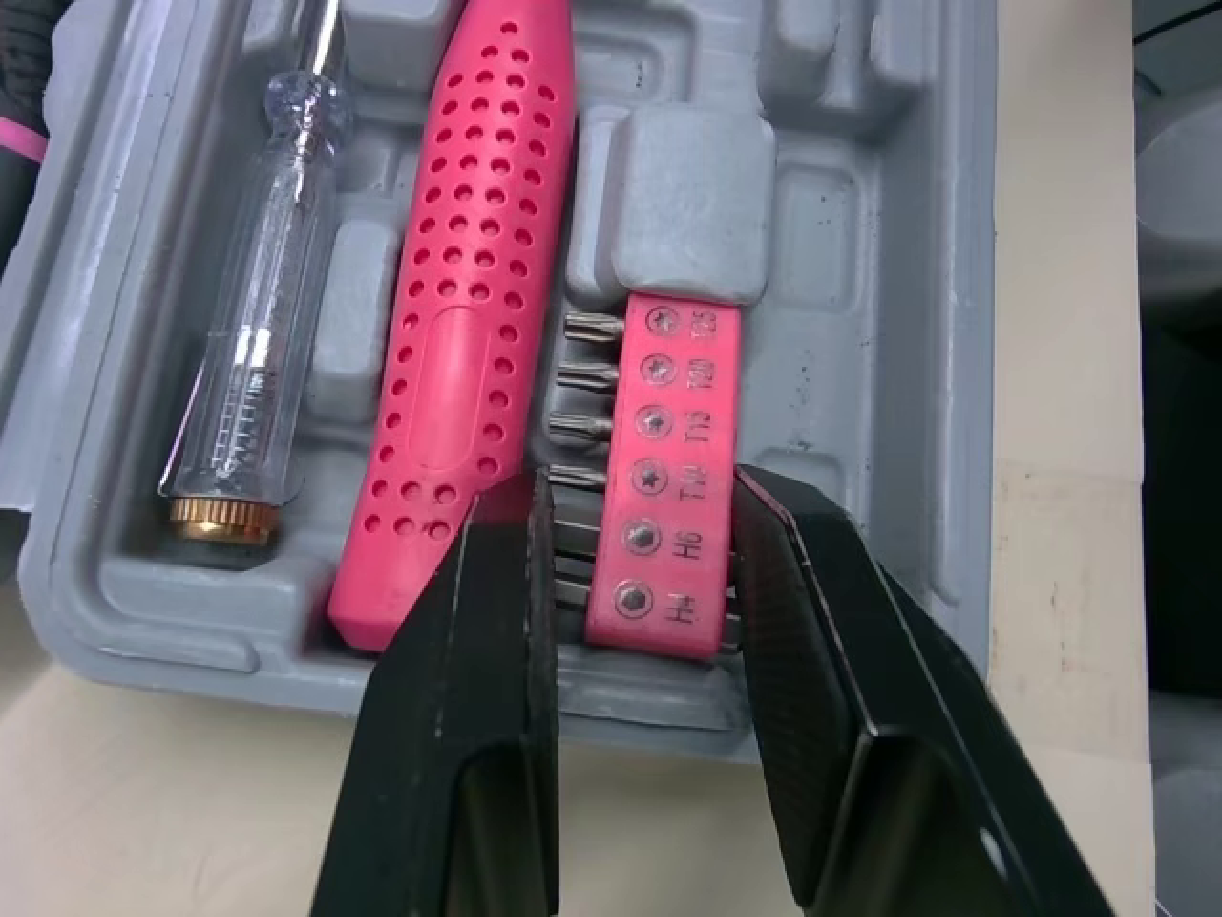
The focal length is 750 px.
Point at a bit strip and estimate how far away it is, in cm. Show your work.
Position in the image: (673, 430)
Opposite edges: (651, 652), (696, 300)
Apparent size = √((696 - 651)² + (652 - 300)²) = 355 px
Real size ≈ 4.8 cm
Distance = focal length × real size / apparent size = 750 × 4.8 / 355 = 10.1 cm
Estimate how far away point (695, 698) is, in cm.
8.9
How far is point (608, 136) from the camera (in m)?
0.115
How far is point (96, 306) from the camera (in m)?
0.095
